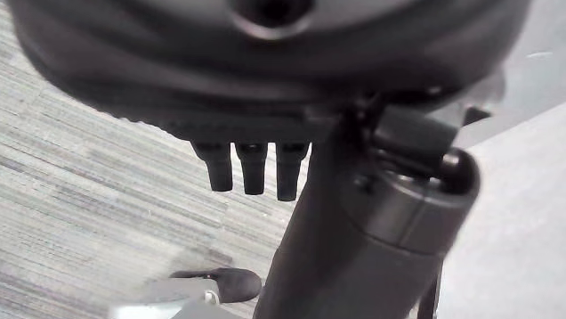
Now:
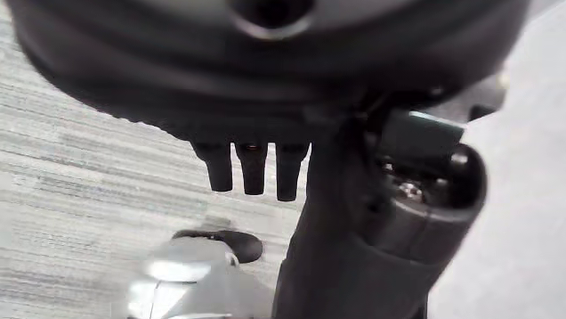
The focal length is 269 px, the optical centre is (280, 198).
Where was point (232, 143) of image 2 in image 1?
on the gripper
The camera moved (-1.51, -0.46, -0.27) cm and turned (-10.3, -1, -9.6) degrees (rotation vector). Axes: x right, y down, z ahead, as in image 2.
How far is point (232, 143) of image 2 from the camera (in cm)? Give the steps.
In image 1: it moves with the camera, so can't triangulate
Depth ≈ 6.8 cm
